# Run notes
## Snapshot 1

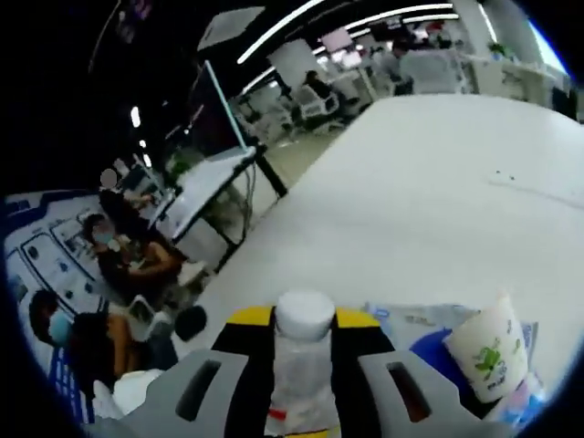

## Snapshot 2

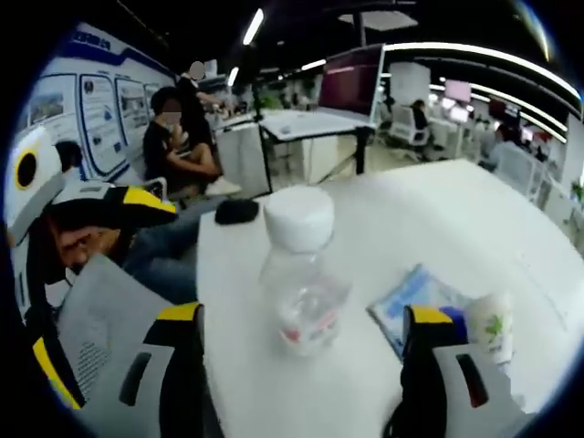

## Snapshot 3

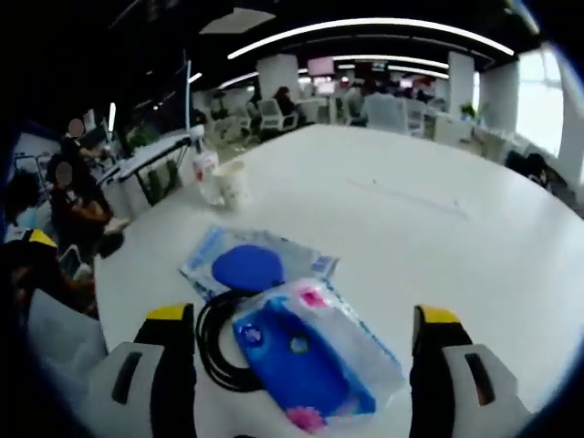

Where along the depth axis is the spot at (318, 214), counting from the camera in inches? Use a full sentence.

The spot at (318, 214) lies at roughly 13.4 inches from the camera.

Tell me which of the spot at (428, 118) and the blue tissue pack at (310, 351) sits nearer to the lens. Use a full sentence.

Of the spot at (428, 118) and the blue tissue pack at (310, 351), the camera is closer to the blue tissue pack at (310, 351).

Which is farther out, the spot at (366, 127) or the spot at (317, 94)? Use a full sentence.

Comparing how far the spot at (366, 127) and the spot at (317, 94) are from the camera, the farther is the spot at (317, 94).

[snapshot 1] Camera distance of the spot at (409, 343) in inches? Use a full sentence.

The picture puts the spot at (409, 343) at a depth of 5.7 inches.

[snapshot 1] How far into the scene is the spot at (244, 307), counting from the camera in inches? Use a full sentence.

The distance between the camera and the spot at (244, 307) comes out to 11.8 inches.

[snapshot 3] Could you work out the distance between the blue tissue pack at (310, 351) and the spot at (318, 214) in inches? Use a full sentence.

The blue tissue pack at (310, 351) and the spot at (318, 214) are 9.5 inches apart.

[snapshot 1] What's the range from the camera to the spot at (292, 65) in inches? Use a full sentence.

The picture puts the spot at (292, 65) at a depth of 123.7 inches.

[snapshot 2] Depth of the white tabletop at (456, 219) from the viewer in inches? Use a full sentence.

The camera is separated from the white tabletop at (456, 219) by 13.3 inches.

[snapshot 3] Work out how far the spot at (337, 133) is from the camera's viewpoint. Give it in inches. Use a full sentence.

The camera sees the spot at (337, 133) at a depth of 31.6 inches.

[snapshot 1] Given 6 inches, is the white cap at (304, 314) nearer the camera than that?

Yes

